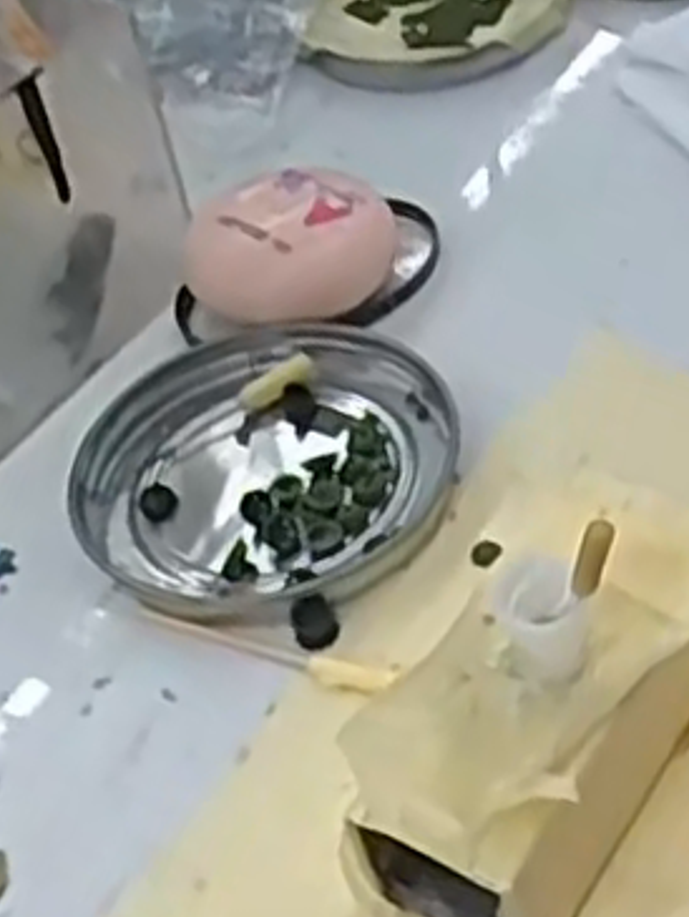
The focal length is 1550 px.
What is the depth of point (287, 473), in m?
0.32
